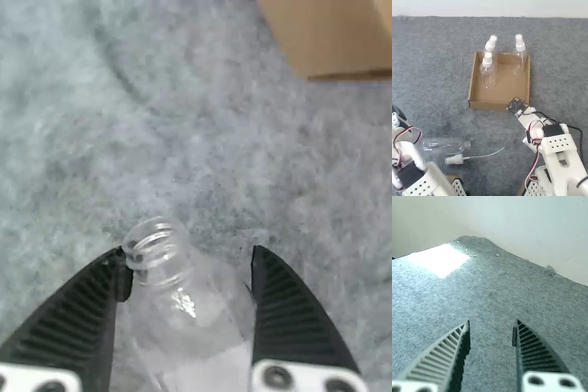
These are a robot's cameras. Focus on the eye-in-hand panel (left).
[request] What distance is there between the surface at 171,277 and the surface at 279,341 in m? Round it.
[reply] Straight line: 0.05 meters.
[request] What depth would a depth sensor at the camera report for the surface at 376,67 in m? Round it.
[reply] About 0.09 meters.
[request] How far is it from the surface at 92,283 over to the surface at 376,67 in m? Round it.
[reply] Looks like 0.09 meters.
[request] Find the distance between the surface at 153,360 and the surface at 301,57. (Unit: m) Round it.
[reply] 0.12 meters or so.
[request] How far is the surface at 92,283 from where the picture was taken in m? Round it.
[reply] Depth: 0.11 meters.
[request] The surface at 358,114 and the surface at 301,57: which of them is farther from the lens?
[reply] The surface at 358,114 is the more distant one.
[request] Depth reading at the surface at 279,341 in m? Round it.
[reply] I'd say 0.09 meters.
[request] What is the distance between the camera and the surface at 171,277 in m? Round it.
[reply] Somewhere near 0.13 meters.
